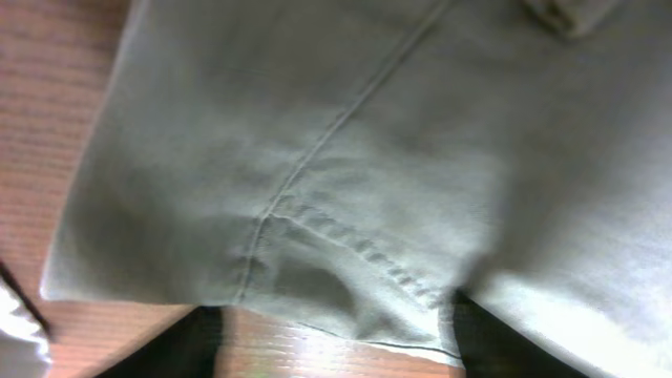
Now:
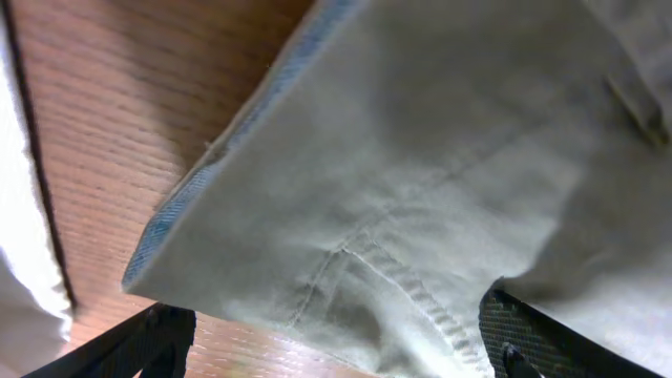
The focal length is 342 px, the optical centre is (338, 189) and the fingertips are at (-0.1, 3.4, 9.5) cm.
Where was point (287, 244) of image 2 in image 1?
[202, 216]
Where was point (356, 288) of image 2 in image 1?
[306, 255]
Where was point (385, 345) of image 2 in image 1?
[361, 311]
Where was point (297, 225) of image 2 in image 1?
[205, 194]
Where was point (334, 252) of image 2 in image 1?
[263, 218]
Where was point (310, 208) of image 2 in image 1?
[211, 173]
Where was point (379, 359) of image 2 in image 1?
[357, 325]
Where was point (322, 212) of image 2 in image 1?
[228, 176]
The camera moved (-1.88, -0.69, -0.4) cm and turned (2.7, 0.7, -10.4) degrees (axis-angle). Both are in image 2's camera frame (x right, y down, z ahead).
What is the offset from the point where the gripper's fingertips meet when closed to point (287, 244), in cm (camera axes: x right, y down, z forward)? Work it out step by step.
Same point in image 1: (202, 216)
Lens distortion: small
Without the rotation = (202, 216) rotated by (-2.7, -0.7, 10.4) degrees = (193, 207)
Parallax in x = 193 - 287 = -94 px
Pixels from centre = 193 - 338 = -145 px
Depth = (focal length · move right - pixels from centre · move ahead) / parallax = (342 · (-1.88) - (-145) · (-0.4)) / (-94) = (-642.96 - 58) / (-94) = -700.96 / (-94) = 7.5 cm
Right of the camera = (x - centre x) · depth / focal length = (287 - 338) · 7.5 / 342 = -1.1 cm
Down from the camera = (y - centre y) · depth / focal length = (244 - 189) · 7.5 / 342 = 1.2 cm
Offset = (right, down, depth) - fingertips = (-1.1, 1.2, 7.5) - (-0.1, 3.4, 9.5) = (-1.0, -2.2, -2.0) cm
Would closing now pinch that exact spot? no
